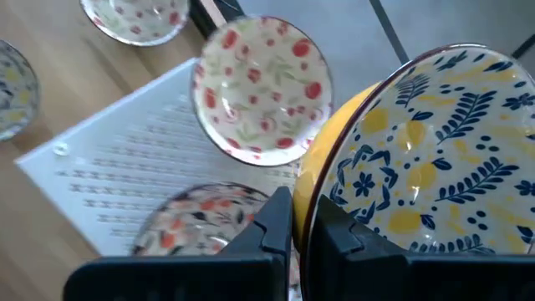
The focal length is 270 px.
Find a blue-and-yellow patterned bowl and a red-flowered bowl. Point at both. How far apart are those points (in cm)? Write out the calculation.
Blue-and-yellow patterned bowl: pixel (428, 174), depth ≈ 14.3 cm
Red-flowered bowl: pixel (262, 88), depth ≈ 26.5 cm
Gap in the image plane ≈ 11.8 cm
Depth gap = 26.5 − 14.3 = 12.2 cm
Straight-line distance = √(gap in the image plane² + depth gap²) = √(11.8² + 12.2²) = 17.0 cm
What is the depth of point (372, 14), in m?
1.63
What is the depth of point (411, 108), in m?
0.13
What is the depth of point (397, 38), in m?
1.70
